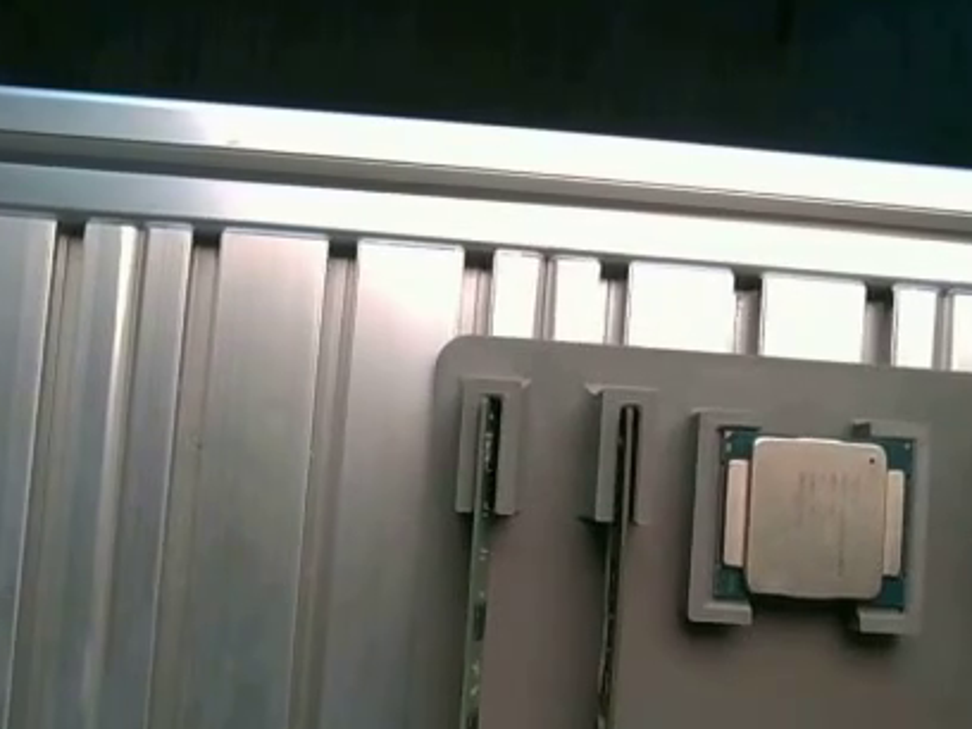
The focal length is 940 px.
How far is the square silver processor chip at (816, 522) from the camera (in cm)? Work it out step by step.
Real span ≈ 4.2 cm
Edge pixels: (812, 599), (822, 442)
Span in the image = √((822 - 812)² + (599 - 442)²) = 157 px
Distance from the camera = focal length × real span / span in the image = 940 × 4.2 / 157 = 25.1 cm
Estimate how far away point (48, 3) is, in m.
1.112
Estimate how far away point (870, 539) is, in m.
0.253
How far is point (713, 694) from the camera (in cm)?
26.3
